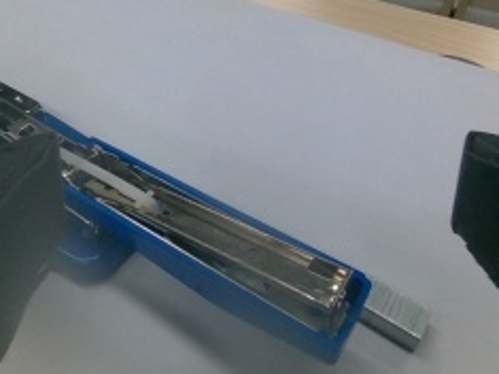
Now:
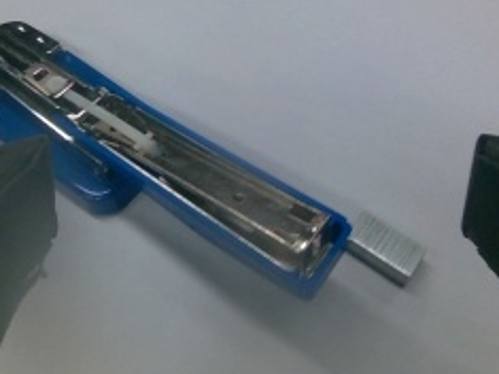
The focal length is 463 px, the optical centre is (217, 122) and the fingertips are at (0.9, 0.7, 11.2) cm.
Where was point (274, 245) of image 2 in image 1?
[297, 302]
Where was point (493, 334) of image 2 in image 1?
out of view
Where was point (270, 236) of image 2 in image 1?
[295, 292]
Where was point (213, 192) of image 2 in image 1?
[226, 249]
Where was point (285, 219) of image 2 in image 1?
[305, 276]
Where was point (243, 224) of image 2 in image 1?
[261, 281]
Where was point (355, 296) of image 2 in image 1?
[366, 362]
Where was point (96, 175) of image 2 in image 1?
[85, 238]
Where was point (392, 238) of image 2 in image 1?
[396, 302]
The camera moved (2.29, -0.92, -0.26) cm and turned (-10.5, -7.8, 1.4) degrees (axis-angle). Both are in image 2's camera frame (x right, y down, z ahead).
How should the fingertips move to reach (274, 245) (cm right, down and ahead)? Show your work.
Same point in image 1: (297, 302)
Lens distortion: small
With the camera's turn undone = (297, 302) rotated by (10.5, 7.8, -1.4) degrees = (361, 211)
Shift in x = 361 - 274 = 87 px
Pixels from centre = 361 - 217 = 144 px
Depth = (focal length × move right - pixels from centre × move ahead) / shift = (463 × 2.29 - 144 × (-0.26)) / 87 = (1060.27 - (-37.44)) / 87 = 1097.71 / 87 = 12.6 cm
Right of the camera = (x - centre x) × depth / focal length = (274 - 217) × 12.6 / 463 = 1.6 cm
Down from the camera = (y - centre y) × depth / focal length = (245 - 122) × 12.6 / 463 = 3.3 cm
Offset = (right, down, depth) - fingertips = (1.6, 3.3, 12.6) - (0.9, 0.7, 11.2) = (0.7, 2.6, 1.4) cm
Between the fingers? no
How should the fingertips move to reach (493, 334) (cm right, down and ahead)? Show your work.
Same point in image 1: out of view, so can't triangulate
Depth ≈ 13.6 cm
Right of the camera = (x - centre x) × depth / focal length = (493 - 217) × 13.6 / 463 = 8.1 cm
Down from the camera = (y - centre y) × depth / focal length = (334 - 122) × 13.6 / 463 = 6.2 cm
Offset = (right, down, depth) - fingertips = (8.1, 6.2, 13.6) - (0.9, 0.7, 11.2) = (7.2, 5.5, 2.4) cm
Between the fingers? no
